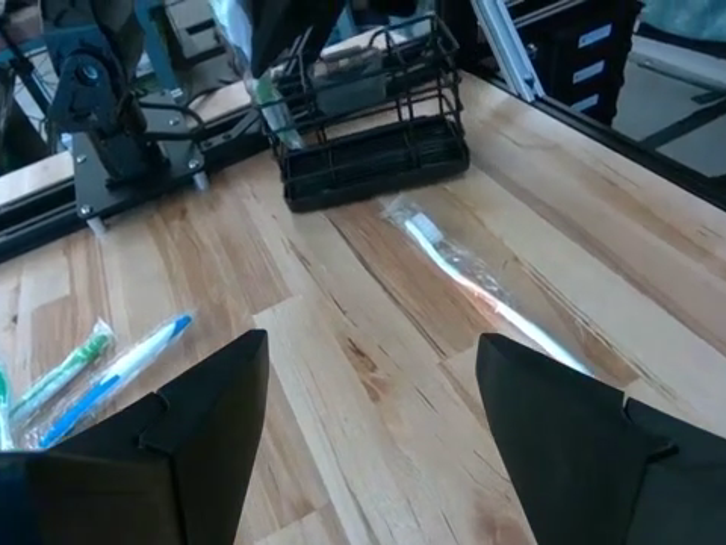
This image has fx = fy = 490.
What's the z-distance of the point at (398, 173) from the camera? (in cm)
~41.8 centimeters.
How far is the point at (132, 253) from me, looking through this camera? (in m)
~0.420 meters.
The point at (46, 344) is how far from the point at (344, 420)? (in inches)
~9.8 inches.
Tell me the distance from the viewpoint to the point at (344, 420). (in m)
~0.280 meters.
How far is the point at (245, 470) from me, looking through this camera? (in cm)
~9.1 centimeters.
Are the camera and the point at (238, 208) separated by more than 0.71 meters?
No.
